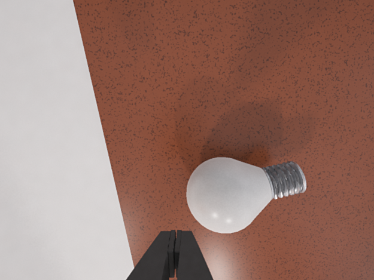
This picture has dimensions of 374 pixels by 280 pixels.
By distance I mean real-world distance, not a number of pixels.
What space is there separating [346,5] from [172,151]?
18.2 centimetres

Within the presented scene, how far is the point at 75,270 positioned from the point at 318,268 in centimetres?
25.2

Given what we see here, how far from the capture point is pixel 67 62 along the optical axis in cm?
15.9

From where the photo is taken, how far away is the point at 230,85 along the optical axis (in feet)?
0.54

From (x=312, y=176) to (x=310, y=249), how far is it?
0.08 meters

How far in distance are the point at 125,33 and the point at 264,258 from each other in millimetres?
247

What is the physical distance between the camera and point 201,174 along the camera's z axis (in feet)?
0.46

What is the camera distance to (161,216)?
187 mm

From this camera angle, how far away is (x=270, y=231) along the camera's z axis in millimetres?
193

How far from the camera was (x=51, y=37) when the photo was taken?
6.09 inches

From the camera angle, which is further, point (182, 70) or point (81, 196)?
point (81, 196)

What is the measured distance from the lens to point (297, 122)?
171 mm

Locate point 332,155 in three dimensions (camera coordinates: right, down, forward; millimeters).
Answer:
(134, 14, 178)

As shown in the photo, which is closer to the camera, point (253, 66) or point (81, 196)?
point (253, 66)

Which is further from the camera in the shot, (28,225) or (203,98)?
(28,225)

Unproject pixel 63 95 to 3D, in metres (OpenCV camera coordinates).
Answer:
(-0.103, -0.037, 0.164)

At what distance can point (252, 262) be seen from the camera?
200 mm
